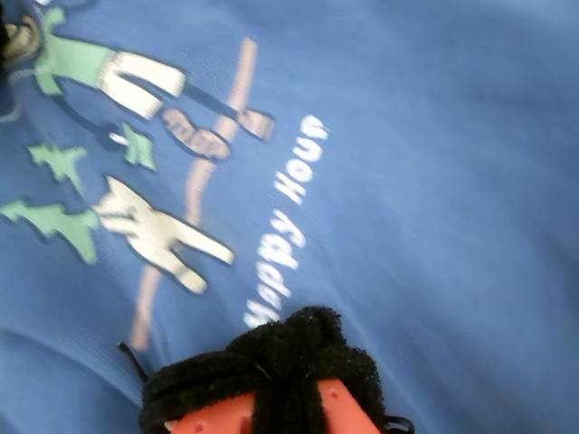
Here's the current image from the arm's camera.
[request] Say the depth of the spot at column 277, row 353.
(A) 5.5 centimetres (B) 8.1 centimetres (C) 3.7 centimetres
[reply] B
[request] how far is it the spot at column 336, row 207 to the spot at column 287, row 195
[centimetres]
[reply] 1.8 centimetres
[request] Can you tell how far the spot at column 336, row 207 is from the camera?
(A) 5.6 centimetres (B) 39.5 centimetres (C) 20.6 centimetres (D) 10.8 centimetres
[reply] D
